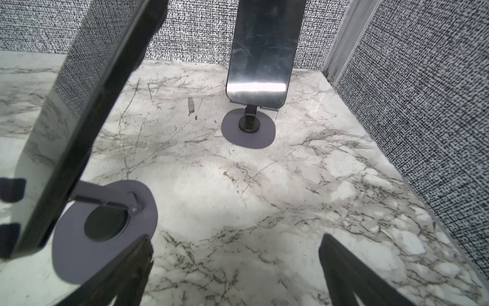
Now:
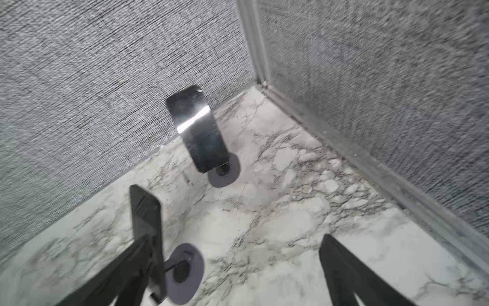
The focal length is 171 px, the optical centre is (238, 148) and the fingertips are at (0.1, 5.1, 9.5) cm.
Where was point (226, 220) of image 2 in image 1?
[224, 191]
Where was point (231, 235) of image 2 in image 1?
[223, 218]
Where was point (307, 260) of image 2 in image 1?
out of view
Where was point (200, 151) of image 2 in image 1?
[247, 64]
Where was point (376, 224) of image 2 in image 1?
out of view
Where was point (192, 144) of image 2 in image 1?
[245, 46]
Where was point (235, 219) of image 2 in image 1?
[238, 198]
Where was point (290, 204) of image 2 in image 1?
[338, 230]
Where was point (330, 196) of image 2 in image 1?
[409, 259]
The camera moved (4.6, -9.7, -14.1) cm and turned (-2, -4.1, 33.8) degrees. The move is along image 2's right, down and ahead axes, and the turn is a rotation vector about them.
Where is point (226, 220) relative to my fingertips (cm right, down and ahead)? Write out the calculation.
In image 1: (224, 191)
Lens distortion: small, but non-square pixels can throw off triangulation
Depth ≈ 33.8 cm
Right of the camera ≈ -2.3 cm
Down from the camera ≈ 13.3 cm
From the fingertips = (right, down, depth) - fingertips = (-2.3, 13.3, 33.8) - (0.1, 5.1, 9.5) = (-2.4, 8.2, 24.3) cm
Between the fingers? no
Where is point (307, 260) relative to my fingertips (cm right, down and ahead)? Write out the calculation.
In image 1: out of view, so can't triangulate
Depth ≈ 26.2 cm
Right of the camera ≈ 10.6 cm
Down from the camera ≈ 16.1 cm
From the fingertips = (right, down, depth) - fingertips = (10.6, 16.1, 26.2) - (0.1, 5.1, 9.5) = (10.5, 11.0, 16.7) cm
Between the fingers? no
